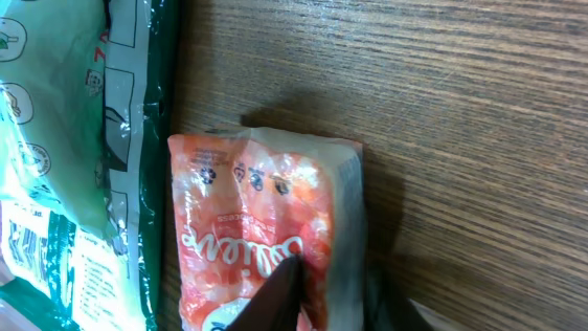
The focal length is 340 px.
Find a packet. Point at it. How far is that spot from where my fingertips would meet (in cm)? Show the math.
Where the fingertips would meet: pixel (330, 274), depth ≈ 9.5 cm
Packet: pixel (262, 223), depth ≈ 9.4 cm
Ahead = object depth − fingertip depth = 9.4 − 9.5 = -0.1 cm
Right of the fingertips ≈ -1.9 cm
Down from the fingertips ≈ -1.5 cm
Total distance = √(ahead² + right² + down²) = √((-0.1)² + (-1.9)² + (-1.5)²) = 2.4 cm
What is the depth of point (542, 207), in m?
0.077
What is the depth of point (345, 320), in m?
0.091
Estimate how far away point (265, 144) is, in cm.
9.2
